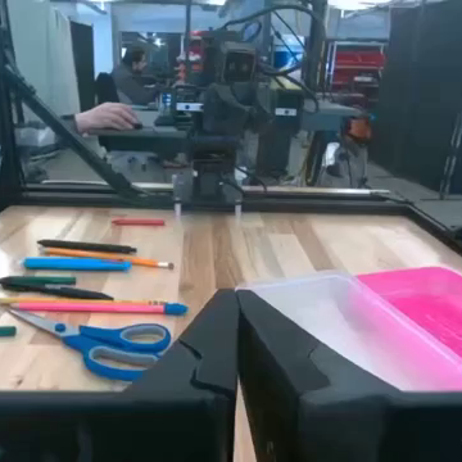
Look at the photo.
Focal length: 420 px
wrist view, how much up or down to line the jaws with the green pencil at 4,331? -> Around 170mm down, I think.
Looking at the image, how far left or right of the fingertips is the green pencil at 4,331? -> Close to 191mm to the left.
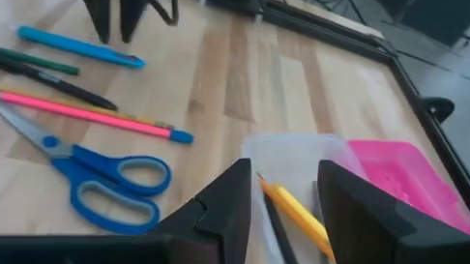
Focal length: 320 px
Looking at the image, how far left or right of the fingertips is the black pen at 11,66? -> Close to 252mm to the left.
